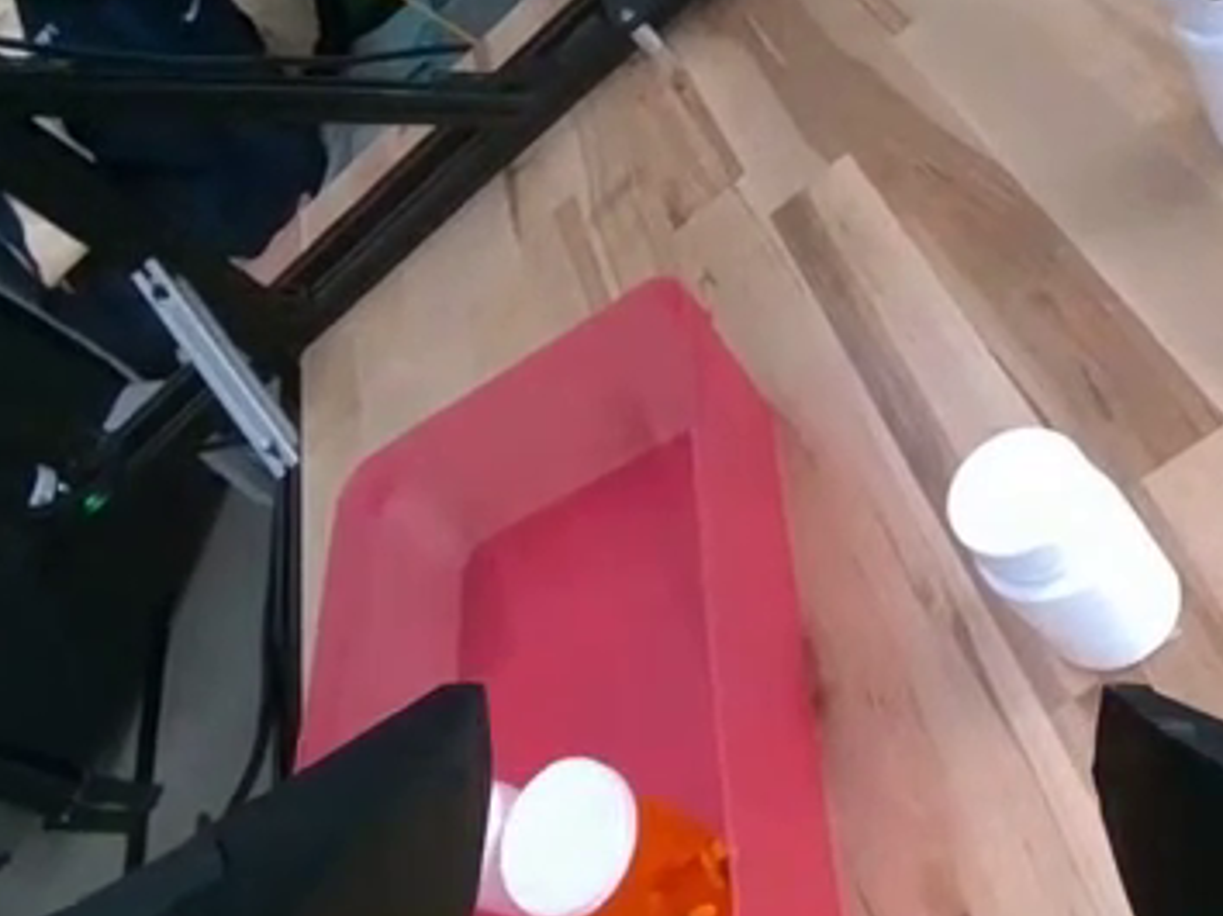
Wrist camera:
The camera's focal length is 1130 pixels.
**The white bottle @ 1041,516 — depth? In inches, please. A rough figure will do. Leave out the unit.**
10

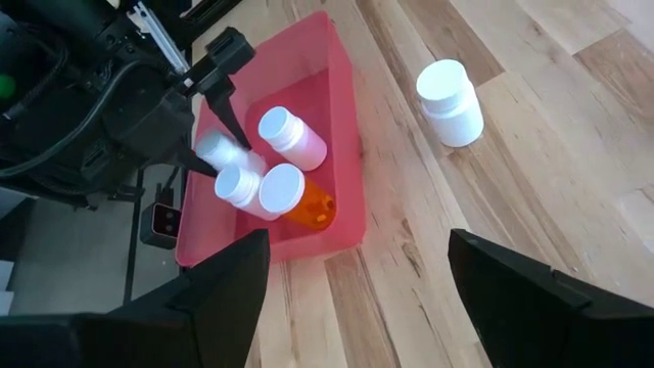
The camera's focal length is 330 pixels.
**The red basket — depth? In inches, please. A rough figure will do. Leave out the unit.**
17

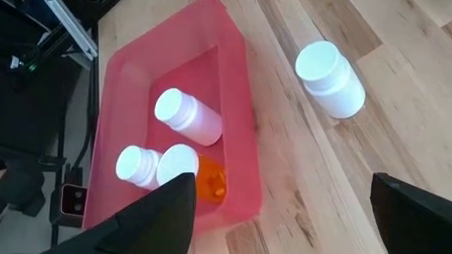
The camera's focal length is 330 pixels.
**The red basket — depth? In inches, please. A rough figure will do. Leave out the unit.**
18

